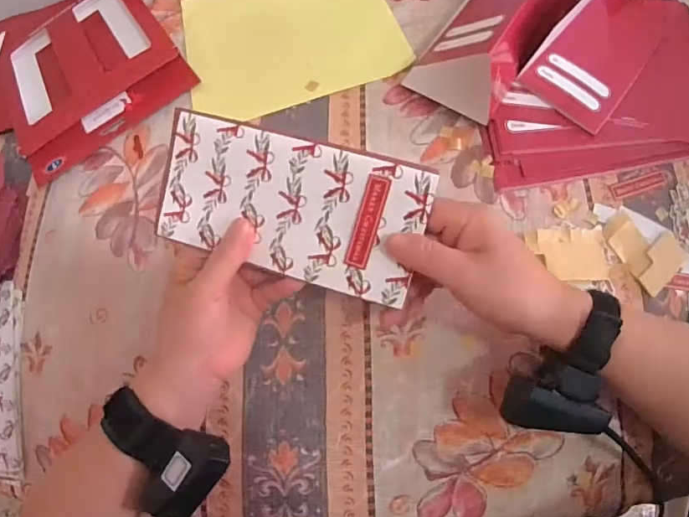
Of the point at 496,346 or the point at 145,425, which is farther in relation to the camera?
the point at 496,346

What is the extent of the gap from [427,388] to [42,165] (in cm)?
40.3

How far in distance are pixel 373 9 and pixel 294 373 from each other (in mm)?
357

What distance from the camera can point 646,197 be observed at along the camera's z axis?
0.381 m

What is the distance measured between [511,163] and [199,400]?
0.296 metres

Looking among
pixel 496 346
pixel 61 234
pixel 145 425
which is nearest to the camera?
pixel 145 425

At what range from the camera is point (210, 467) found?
0.296 metres

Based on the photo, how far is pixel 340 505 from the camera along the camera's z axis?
0.341 meters

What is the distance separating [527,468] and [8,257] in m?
0.470

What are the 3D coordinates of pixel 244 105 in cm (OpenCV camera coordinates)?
(-9.1, -13.8, 45.0)

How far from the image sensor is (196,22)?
50.1 cm

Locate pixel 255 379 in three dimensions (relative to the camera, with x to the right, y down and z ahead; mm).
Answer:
(-65, 92, 377)

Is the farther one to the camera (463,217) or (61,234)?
(61,234)

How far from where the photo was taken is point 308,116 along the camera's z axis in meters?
0.442

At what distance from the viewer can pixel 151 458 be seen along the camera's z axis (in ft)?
0.989

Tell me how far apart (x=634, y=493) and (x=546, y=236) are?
8.48 inches

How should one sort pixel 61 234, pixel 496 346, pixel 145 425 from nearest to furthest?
pixel 145 425 < pixel 496 346 < pixel 61 234

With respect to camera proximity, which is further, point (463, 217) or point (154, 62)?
point (154, 62)

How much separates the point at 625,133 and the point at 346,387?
310 millimetres

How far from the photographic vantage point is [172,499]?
0.965ft

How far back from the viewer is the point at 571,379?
28.6 cm

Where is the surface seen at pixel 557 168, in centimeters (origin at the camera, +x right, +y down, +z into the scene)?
(17.7, -6.8, 39.7)

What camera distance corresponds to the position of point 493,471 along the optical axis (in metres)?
0.338
